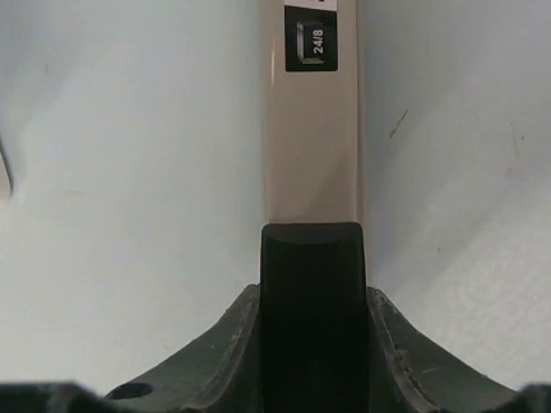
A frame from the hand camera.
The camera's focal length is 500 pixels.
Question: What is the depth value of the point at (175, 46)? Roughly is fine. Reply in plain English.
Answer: Measured from the camera, the point at (175, 46) is 0.18 m away.

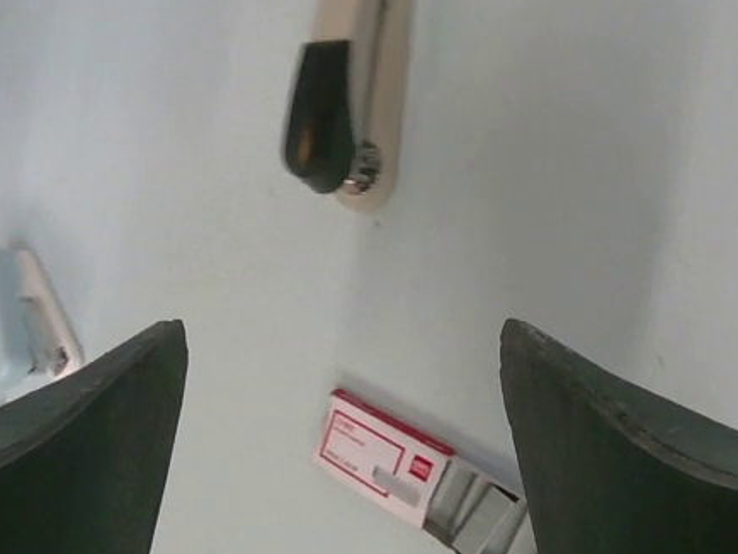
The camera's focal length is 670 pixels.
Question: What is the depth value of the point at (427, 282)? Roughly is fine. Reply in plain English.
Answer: Measured from the camera, the point at (427, 282) is 0.33 m away.

